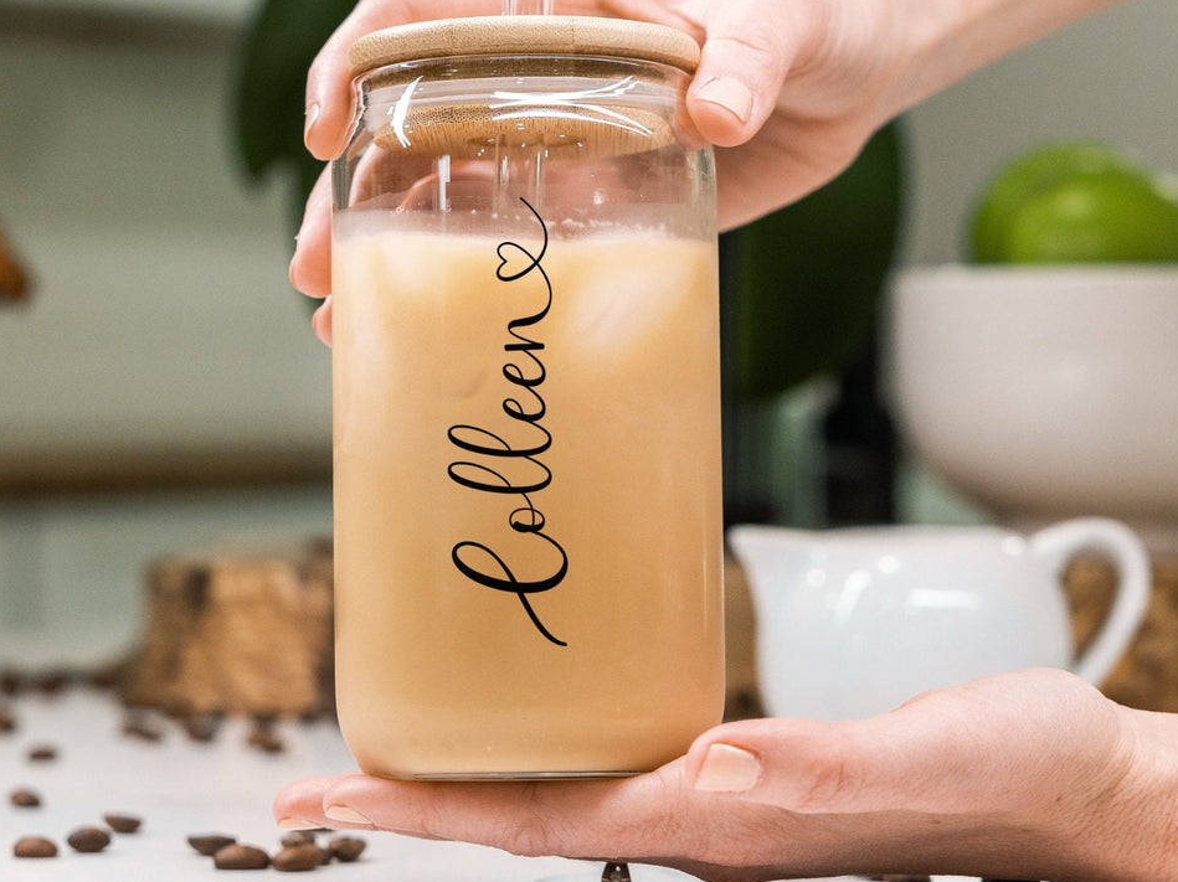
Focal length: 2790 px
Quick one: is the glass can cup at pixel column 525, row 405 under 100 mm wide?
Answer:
Yes
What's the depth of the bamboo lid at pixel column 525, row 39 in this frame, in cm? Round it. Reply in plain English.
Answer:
The distance from the camera to the bamboo lid at pixel column 525, row 39 is 54 cm.
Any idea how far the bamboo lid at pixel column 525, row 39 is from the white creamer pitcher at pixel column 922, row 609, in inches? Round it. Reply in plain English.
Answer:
Taking depth into account, the bamboo lid at pixel column 525, row 39 and the white creamer pitcher at pixel column 922, row 609 are 10 in apart.
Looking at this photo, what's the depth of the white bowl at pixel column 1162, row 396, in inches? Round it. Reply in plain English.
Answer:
The estimated depth of the white bowl at pixel column 1162, row 396 from the camera is 35 in.
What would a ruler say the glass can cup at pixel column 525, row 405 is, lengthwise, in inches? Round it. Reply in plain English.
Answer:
Physically, the glass can cup at pixel column 525, row 405 is about 6 in in length.
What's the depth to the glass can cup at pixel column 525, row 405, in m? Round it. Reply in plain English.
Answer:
From the viewpoint of this photo, the glass can cup at pixel column 525, row 405 is 0.55 m away.
